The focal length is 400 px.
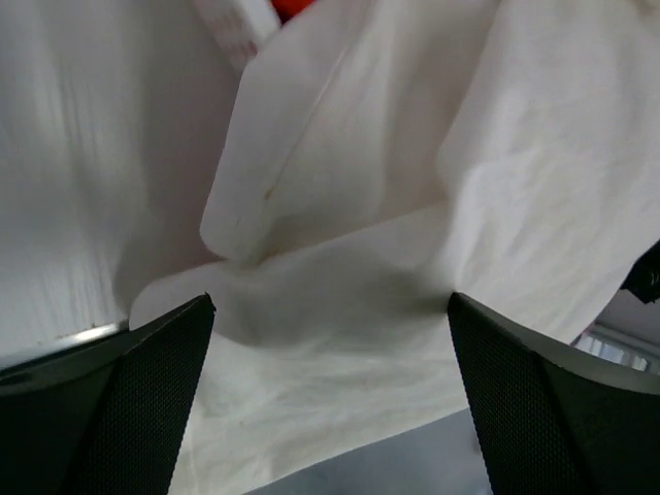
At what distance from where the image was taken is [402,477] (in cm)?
44.9

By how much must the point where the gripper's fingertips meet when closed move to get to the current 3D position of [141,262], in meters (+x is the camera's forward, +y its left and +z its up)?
(0.047, 0.092, 0.012)

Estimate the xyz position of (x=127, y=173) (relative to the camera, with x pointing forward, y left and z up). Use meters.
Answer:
(0.181, 0.093, 0.035)

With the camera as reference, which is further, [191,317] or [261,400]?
[261,400]

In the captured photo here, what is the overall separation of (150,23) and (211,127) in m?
0.05

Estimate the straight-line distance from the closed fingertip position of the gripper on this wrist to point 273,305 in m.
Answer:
0.02

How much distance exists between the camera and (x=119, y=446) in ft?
0.28

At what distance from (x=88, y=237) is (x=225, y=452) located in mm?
165

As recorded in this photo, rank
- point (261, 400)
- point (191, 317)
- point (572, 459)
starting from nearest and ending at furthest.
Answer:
point (572, 459) < point (191, 317) < point (261, 400)

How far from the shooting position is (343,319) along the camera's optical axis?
155 mm

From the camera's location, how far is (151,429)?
9.8 centimetres

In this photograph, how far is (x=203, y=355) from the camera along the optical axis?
0.452 feet

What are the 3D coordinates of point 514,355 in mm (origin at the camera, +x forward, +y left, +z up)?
(95, -43, -25)

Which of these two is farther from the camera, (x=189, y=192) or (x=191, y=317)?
(x=189, y=192)

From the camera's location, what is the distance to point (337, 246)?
147 mm

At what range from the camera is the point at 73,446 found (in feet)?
0.23

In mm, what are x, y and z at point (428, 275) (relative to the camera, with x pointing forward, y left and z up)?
(142, -34, -9)

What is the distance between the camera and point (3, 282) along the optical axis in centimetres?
16.3

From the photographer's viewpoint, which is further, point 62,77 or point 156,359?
point 62,77

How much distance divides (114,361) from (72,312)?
0.402 feet

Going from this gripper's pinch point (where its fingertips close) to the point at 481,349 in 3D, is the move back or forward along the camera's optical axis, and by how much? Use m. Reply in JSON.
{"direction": "back", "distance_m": 0.033}

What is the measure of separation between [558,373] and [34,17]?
0.20 meters

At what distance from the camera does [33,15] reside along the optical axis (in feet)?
0.47

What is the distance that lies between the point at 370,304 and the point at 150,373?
80mm

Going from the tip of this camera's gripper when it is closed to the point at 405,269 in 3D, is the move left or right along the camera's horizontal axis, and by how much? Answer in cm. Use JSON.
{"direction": "right", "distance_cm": 2.7}

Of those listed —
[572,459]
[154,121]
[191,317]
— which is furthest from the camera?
[154,121]

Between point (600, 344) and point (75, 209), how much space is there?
39.80 inches
